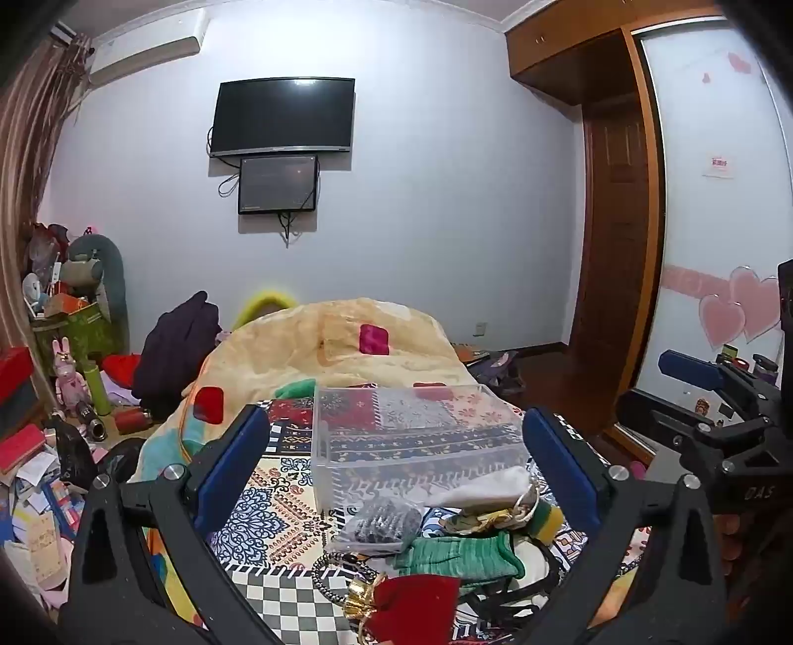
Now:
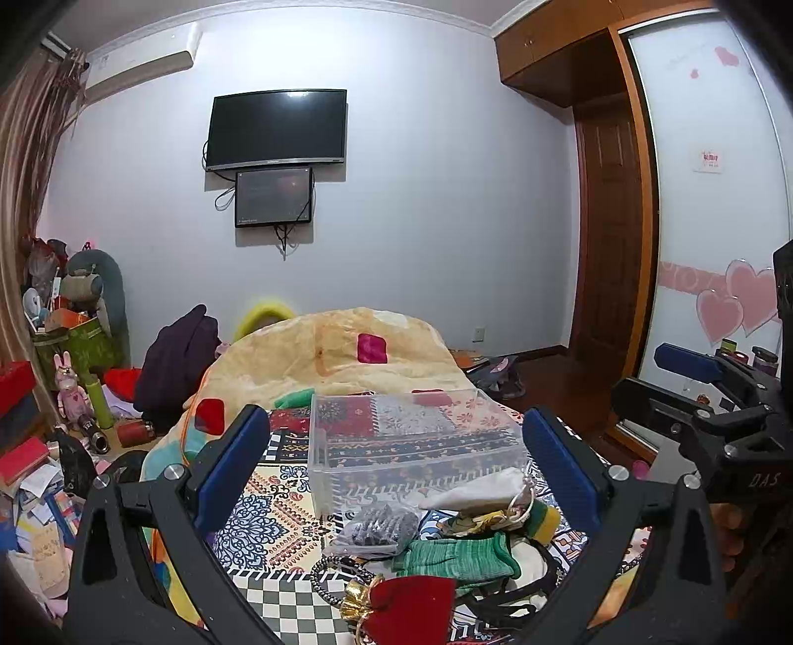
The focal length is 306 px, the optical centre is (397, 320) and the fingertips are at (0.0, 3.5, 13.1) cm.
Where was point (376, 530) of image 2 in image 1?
[380, 527]
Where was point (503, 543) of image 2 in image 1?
[507, 542]
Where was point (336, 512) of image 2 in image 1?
[338, 507]
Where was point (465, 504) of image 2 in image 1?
[470, 502]
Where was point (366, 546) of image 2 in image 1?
[369, 543]
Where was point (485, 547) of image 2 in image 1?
[489, 545]
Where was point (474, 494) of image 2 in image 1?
[478, 492]
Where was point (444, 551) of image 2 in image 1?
[448, 549]
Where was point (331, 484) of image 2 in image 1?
[333, 478]
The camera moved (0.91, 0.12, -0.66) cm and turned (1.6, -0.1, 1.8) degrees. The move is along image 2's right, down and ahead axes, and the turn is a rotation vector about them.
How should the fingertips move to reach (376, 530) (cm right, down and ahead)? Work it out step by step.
Match in image 1: (380, 527)
Lens distortion: too large to triangulate
Estimated depth ≈ 22.7 cm
Right of the camera ≈ -1.8 cm
Down from the camera ≈ 18.9 cm
From the fingertips = (right, down, depth) - fingertips = (-1.8, 18.9, 22.7) - (0.0, 3.5, 13.1) = (-1.8, 15.4, 9.6) cm
If I closed now, would that point be between the fingertips? no
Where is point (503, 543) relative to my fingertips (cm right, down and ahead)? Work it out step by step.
Match in image 1: (507, 542)
Lens distortion: too large to triangulate
Estimated depth ≈ 19.8 cm
Right of the camera ≈ 9.1 cm
Down from the camera ≈ 19.0 cm
From the fingertips = (right, down, depth) - fingertips = (9.1, 19.0, 19.8) - (0.0, 3.5, 13.1) = (9.1, 15.5, 6.7) cm
If I closed now, would that point be between the fingertips? no
